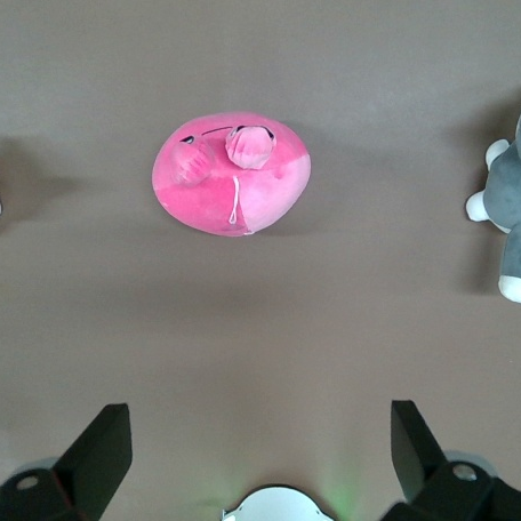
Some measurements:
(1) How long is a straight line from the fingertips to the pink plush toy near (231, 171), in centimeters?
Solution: Around 33.4 centimeters to the pink plush toy near (231, 171).
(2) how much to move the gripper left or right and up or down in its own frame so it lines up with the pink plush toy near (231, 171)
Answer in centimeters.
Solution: The alignment correction needed for the pink plush toy near (231, 171) in the gripper's frame is 4.8 centimeters left and 10.4 centimeters up.
